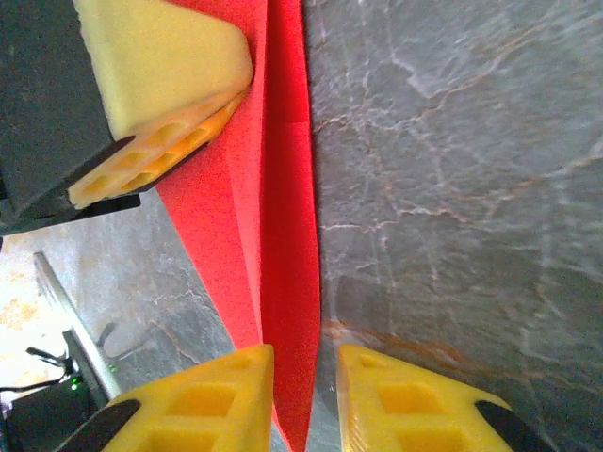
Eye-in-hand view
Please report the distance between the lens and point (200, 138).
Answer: I'd say 4.5 inches.
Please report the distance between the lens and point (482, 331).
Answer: I'd say 2.9 inches.
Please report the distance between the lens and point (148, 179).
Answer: I'd say 4.9 inches.
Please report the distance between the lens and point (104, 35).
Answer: I'd say 3.1 inches.
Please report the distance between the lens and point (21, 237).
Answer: I'd say 21.9 inches.
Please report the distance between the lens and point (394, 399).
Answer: I'd say 2.8 inches.
